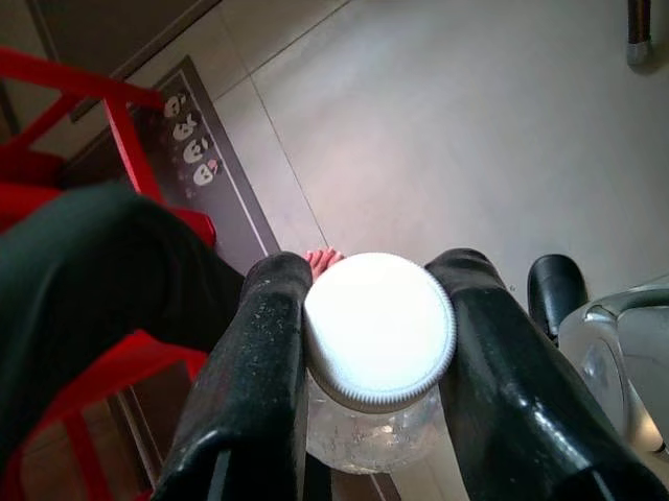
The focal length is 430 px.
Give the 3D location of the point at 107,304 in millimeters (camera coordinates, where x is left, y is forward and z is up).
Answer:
(194, 355, -49)

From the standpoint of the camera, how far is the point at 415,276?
79 mm

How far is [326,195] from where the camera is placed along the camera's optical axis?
75.5cm

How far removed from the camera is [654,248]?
57.9cm

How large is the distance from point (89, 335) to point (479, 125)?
59.0 centimetres

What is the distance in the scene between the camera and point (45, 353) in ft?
1.007

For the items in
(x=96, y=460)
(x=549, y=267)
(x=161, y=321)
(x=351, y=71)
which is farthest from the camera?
(x=96, y=460)

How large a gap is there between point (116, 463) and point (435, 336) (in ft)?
3.465

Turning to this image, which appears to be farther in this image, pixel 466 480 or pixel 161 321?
pixel 161 321

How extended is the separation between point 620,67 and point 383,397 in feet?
2.315

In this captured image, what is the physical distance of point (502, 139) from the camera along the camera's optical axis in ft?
2.133

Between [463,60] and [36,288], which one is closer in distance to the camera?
[36,288]

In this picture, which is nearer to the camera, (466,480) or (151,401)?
(466,480)

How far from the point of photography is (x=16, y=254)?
286mm

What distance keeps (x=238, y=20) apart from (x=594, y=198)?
705 mm

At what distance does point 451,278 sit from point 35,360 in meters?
0.327

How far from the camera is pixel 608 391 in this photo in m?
0.327

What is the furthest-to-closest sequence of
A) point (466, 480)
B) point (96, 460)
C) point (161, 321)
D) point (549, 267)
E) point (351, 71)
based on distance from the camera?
point (96, 460)
point (351, 71)
point (549, 267)
point (161, 321)
point (466, 480)

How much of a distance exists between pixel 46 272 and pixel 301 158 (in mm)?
530

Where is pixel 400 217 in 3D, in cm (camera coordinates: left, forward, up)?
(-10.3, 70.6, 4.8)

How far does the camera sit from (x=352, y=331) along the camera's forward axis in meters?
0.074

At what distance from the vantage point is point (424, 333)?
7.3 cm

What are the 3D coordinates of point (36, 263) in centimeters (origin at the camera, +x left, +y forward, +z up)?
(20.7, 28.9, -1.2)
